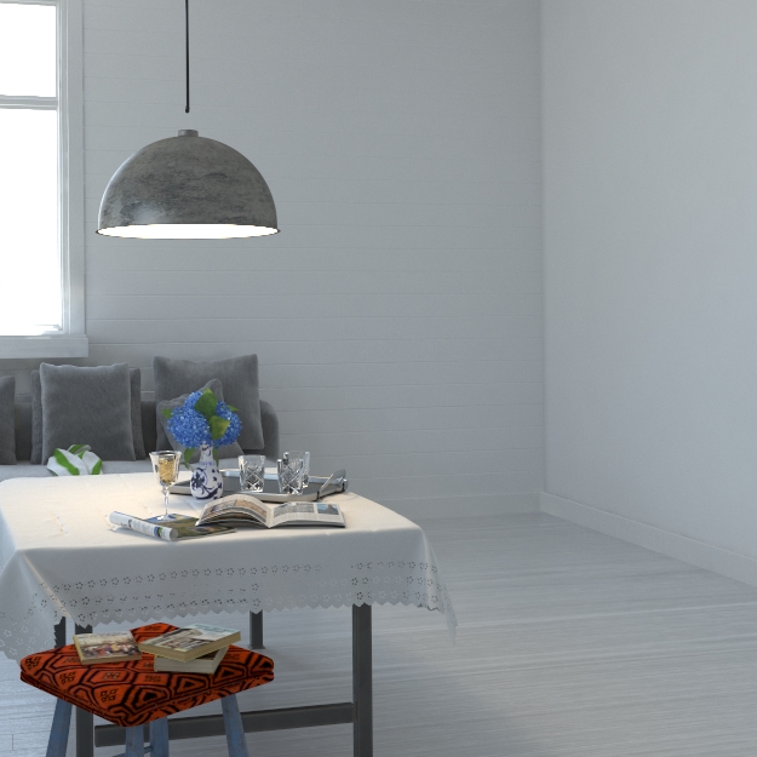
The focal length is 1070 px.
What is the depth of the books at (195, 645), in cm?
234.8
